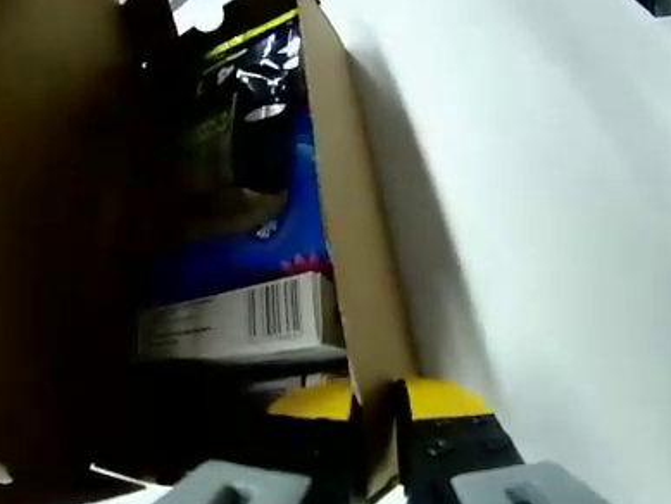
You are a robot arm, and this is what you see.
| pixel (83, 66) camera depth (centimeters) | 16.9 |
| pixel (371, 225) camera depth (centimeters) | 17.1 |
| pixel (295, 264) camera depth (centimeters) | 15.5 |
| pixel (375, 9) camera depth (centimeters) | 27.7 |
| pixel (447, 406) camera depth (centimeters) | 8.9 |
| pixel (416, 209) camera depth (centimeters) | 20.1 |
